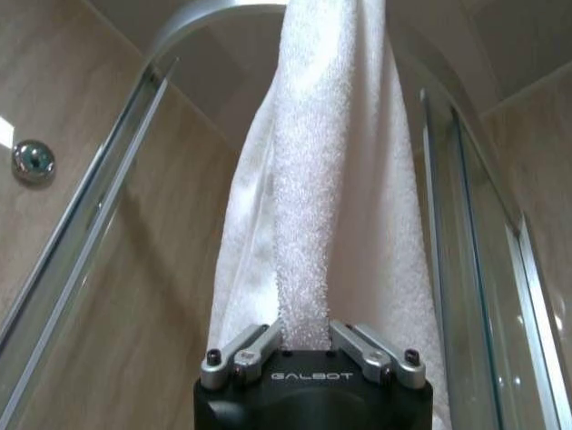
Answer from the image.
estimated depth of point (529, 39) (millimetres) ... 861
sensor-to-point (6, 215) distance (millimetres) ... 745
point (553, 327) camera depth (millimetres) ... 655
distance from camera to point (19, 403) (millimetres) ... 370
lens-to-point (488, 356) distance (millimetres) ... 388
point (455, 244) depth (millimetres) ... 474
